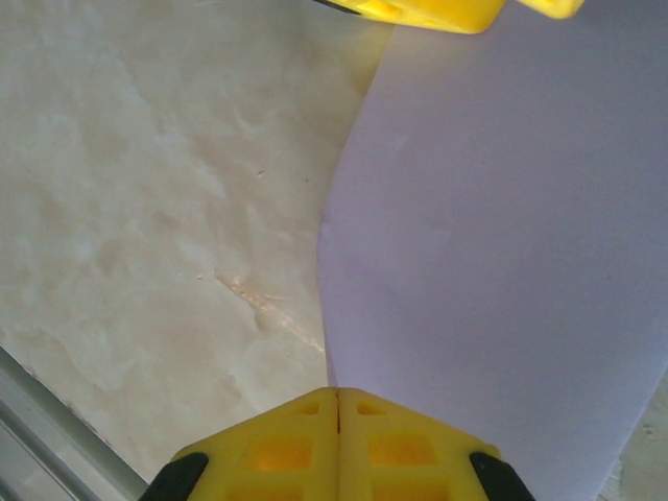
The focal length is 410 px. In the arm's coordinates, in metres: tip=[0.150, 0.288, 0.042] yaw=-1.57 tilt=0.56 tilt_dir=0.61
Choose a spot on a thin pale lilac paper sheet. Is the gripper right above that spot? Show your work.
Thin pale lilac paper sheet: at (495, 234)
Going straight down, the gripper lands at: (373, 370)
Gap right in the image ~ 0.035 m
Gap up in the image ~ 0.041 m
Image right, in the arm's axes = (cos(yaw), sin(yaw)) = (cos(-1.57), sin(-1.57)) = (0.001, -1.000)
Image up, in the arm's axes = (-sin(yaw), cos(yaw)) = (1.000, 0.001)
Move = gap right * image right + gap up * image up = 0.035 * (0.001, -1.000) + 0.041 * (1.000, 0.001) = (0.041, -0.035) m
Goal = tip + move = (0.150, 0.288) + (0.041, -0.035) = (0.191, 0.253) m
Length of the move = sqrt(0.041**2 + (-0.035)**2) = 0.054 m
Lined up (within 0.02 m)? 0.054 >= 0.02, so no
